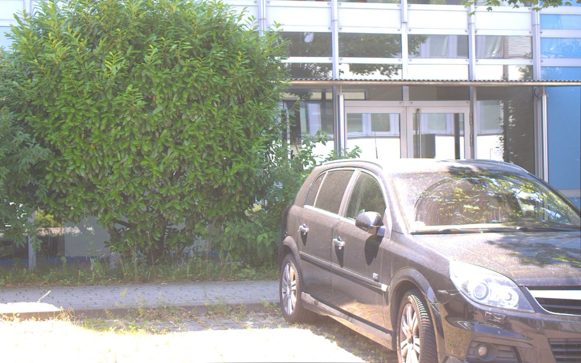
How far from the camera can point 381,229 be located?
729 centimetres

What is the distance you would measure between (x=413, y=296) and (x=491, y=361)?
3.11 ft

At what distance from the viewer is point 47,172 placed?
39.4ft

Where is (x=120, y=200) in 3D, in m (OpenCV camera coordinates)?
(-1.87, 0.25, 11.57)

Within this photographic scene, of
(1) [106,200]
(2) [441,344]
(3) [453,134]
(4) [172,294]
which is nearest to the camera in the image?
(2) [441,344]

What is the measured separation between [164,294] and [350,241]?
3.54m

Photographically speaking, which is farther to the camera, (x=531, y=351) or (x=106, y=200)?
(x=106, y=200)

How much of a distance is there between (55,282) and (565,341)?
6.80m

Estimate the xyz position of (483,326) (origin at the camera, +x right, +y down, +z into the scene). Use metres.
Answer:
(1.11, 0.84, 5.90)

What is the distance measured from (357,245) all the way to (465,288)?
164cm

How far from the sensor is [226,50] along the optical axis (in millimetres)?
12041

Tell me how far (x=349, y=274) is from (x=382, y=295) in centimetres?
75

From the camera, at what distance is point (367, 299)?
7.39 metres

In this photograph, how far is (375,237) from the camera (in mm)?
7204

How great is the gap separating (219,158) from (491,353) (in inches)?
257

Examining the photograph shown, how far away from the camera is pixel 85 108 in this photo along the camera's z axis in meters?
11.3

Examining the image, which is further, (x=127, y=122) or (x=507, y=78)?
(x=507, y=78)

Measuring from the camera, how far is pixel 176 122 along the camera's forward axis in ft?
38.0

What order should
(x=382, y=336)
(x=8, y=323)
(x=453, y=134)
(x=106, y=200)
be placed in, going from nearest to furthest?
1. (x=382, y=336)
2. (x=8, y=323)
3. (x=106, y=200)
4. (x=453, y=134)

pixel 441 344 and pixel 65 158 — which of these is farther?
pixel 65 158

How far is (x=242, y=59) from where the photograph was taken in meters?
12.1

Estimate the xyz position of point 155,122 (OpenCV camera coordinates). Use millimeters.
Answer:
(-1467, -608, 11449)

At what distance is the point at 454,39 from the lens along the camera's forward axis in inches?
684
